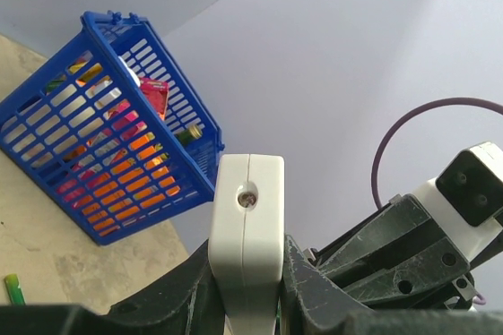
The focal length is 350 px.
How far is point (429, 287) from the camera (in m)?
0.202
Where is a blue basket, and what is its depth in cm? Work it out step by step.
Pixel: (134, 177)
Endpoints: (49, 60), (196, 205)
Span in pixels = sqrt((196 - 49)^2 + (205 - 60)^2) = 206 px
Real span: about 25.2 cm
Depth = focal length * real span / span in pixels = 350 * 25.2 / 206 = 42.8 cm
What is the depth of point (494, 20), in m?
0.776
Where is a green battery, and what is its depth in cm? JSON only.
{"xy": [11, 280], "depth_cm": 35.8}
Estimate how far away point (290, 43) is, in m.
0.839
